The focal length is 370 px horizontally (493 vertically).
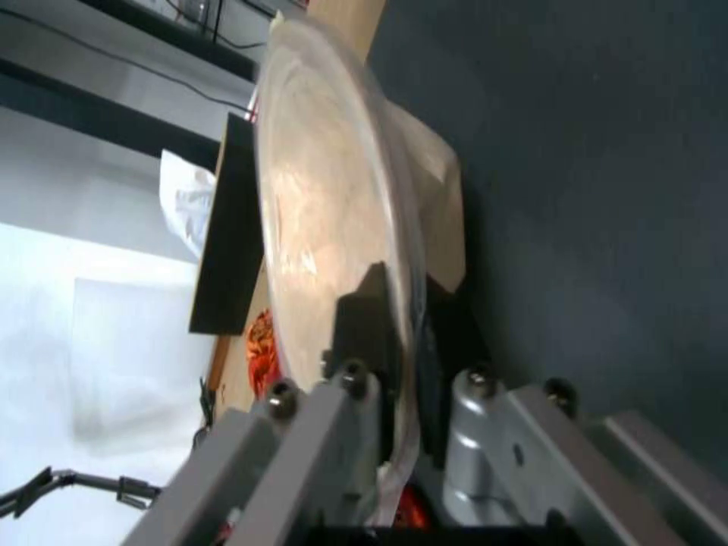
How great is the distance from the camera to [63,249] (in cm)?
52.1

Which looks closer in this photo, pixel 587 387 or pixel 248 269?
pixel 587 387

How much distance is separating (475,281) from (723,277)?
0.284 ft

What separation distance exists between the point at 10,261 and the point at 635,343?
0.698 meters

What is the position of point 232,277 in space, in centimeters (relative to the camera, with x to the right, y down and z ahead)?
(-18.4, 0.6, 50.9)

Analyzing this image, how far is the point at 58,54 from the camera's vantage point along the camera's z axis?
64.5 cm

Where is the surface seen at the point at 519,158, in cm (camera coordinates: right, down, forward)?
(6.6, -3.6, 15.6)

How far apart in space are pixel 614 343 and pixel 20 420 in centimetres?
88.7

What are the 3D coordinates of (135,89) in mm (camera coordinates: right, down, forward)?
(-448, -268, 712)

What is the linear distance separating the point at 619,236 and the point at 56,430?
89.8 centimetres

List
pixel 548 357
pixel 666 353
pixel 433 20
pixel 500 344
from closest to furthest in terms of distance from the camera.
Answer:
pixel 666 353 → pixel 548 357 → pixel 500 344 → pixel 433 20

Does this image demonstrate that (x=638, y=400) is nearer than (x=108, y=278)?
Yes

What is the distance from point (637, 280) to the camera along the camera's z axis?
112mm

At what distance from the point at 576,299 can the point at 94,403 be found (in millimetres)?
818

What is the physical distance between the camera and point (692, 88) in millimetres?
106

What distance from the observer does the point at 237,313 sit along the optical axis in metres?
0.539

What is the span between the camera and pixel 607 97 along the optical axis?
0.417 feet

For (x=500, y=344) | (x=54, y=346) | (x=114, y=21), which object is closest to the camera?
(x=500, y=344)

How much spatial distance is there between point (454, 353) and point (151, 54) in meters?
0.994

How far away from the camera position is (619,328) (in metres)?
0.115

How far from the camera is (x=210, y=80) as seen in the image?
937mm

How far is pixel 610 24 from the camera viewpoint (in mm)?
129

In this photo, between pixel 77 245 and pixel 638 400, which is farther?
pixel 77 245
